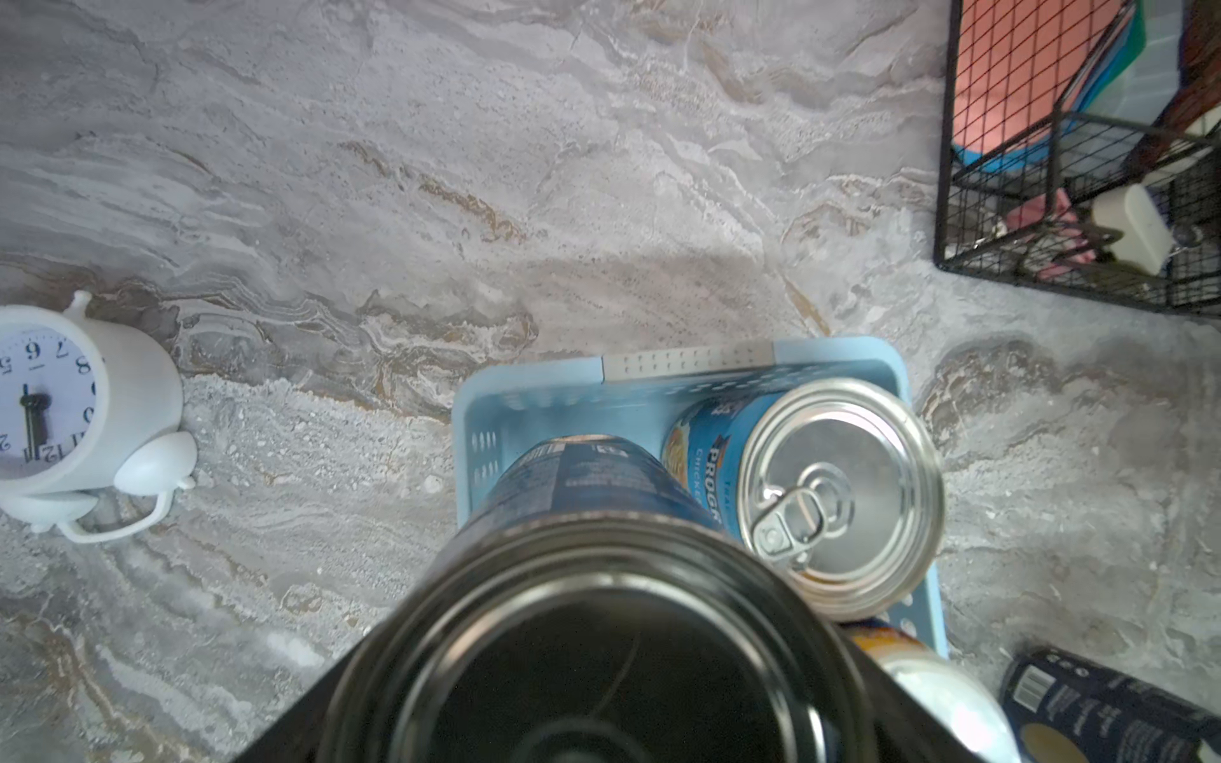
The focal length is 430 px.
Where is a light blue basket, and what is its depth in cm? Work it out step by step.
Location: (506, 390)
Edges: (454, 452), (872, 338)
Size in pixels = sqrt((872 - 454)^2 + (452 - 338)^2) = 433 px
Physical size ≈ 19.9 cm
Depth = focal length * physical size / size in pixels = 430 * 19.9 / 433 = 19.8 cm
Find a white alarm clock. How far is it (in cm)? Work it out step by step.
Location: (116, 446)
Edges: (98, 320), (98, 542)
Size in pixels = 542 - 320 = 222 px
Physical size ≈ 11.1 cm
Depth = focal length * physical size / size in pixels = 430 * 11.1 / 222 = 21.5 cm
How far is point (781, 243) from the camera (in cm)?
28.6
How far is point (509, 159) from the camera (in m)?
0.271
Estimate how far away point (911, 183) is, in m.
0.299
